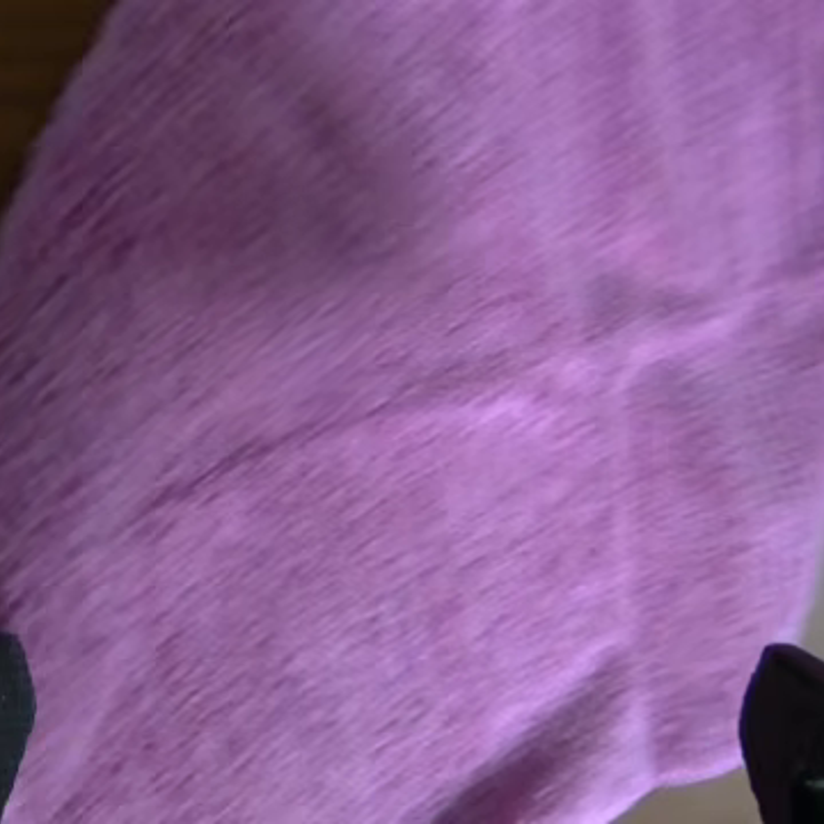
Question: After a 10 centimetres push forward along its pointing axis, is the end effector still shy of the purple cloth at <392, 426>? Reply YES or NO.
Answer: NO

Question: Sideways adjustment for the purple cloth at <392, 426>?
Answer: 0.3 centimetres right, more or less.

